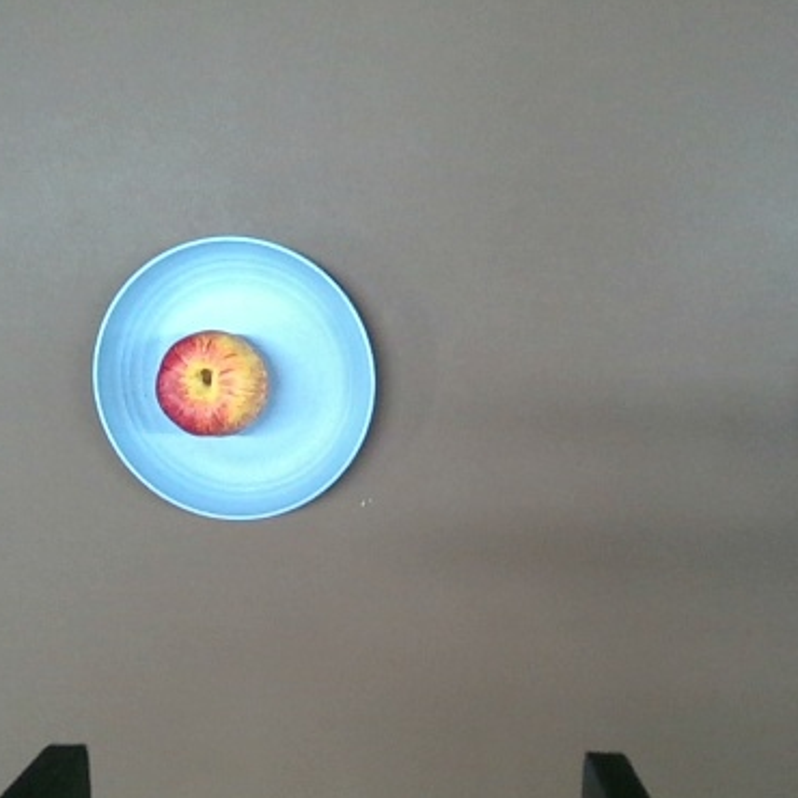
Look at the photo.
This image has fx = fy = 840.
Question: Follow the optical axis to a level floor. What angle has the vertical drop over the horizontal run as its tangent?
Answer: 84 degrees

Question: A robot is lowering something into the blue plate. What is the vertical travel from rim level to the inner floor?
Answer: 0.016 m

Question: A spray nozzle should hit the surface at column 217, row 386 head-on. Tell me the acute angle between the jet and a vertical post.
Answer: 6 degrees

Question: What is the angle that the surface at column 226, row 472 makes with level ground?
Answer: 13 degrees

